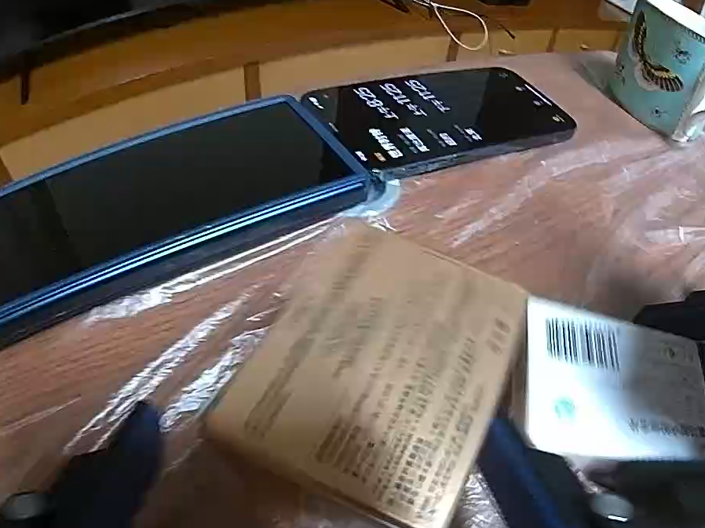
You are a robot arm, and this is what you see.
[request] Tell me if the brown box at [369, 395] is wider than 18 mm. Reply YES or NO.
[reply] YES.
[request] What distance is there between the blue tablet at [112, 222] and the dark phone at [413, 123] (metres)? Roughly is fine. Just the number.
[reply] 0.14
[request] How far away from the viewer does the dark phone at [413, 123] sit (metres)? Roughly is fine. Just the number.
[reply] 0.22
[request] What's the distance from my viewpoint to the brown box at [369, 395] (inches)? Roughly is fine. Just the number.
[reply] 3
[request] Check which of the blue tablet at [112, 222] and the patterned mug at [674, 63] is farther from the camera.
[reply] patterned mug
